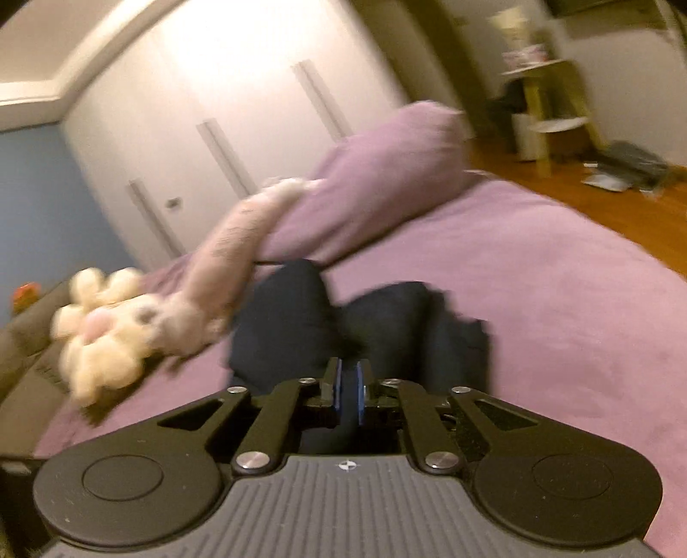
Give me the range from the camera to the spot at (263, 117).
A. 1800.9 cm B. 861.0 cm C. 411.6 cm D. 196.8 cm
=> D
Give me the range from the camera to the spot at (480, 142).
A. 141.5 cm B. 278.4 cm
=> B
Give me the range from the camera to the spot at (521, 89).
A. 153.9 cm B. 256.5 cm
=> A
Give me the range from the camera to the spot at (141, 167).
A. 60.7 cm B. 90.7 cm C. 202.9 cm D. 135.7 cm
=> C
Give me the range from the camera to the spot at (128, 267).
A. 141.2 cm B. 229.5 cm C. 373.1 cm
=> B
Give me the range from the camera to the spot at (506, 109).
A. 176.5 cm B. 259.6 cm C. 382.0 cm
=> A
